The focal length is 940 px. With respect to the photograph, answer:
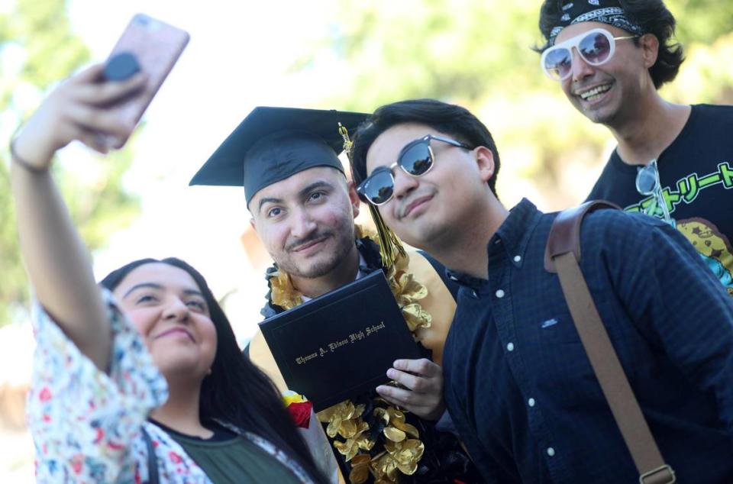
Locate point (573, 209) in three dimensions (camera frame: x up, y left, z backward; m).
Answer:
(0.10, -0.64, -2.91)

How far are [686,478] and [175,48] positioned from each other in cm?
177

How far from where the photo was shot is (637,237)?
8.83 ft

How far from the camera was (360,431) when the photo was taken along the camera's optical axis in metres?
3.56

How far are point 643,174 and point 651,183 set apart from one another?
67 millimetres

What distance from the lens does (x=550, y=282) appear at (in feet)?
9.27

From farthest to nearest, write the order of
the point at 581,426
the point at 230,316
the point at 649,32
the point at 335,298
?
the point at 230,316
the point at 649,32
the point at 335,298
the point at 581,426

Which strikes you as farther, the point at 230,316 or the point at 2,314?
the point at 2,314

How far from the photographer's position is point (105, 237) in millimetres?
19984

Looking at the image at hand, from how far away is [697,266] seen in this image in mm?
2680

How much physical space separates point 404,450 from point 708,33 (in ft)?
42.2

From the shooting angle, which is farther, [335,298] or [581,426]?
[335,298]

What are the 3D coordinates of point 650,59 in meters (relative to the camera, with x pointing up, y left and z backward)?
(0.79, -1.24, -4.12)

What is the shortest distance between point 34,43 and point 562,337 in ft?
58.6

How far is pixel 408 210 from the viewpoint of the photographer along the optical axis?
3041 mm

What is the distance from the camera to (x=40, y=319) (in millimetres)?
1877

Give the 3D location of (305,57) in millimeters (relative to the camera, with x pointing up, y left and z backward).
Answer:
(3906, 1302, -20000)

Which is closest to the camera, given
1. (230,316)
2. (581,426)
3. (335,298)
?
(581,426)

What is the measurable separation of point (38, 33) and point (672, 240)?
59.4 feet

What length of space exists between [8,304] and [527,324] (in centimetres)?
2021

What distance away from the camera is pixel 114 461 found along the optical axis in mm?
1908

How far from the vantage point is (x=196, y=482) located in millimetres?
2162

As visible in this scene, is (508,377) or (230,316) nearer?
(508,377)
